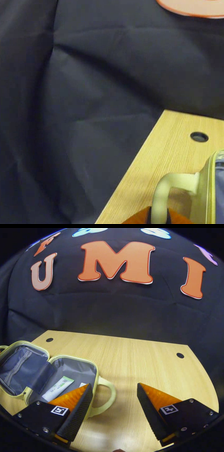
The spot at pixel [179, 88] appears at a camera distance of 510 mm.
The distance from the camera to the spot at pixel [145, 156] comes out to 380 mm.
From the look of it, the spot at pixel [90, 112] is 596 mm from the camera.
The distance from the camera to the spot at pixel [43, 120] comes out to 545 mm.
The real-world distance between the spot at pixel [52, 222] and the spot at pixel [179, 88] is approximately 854 mm.
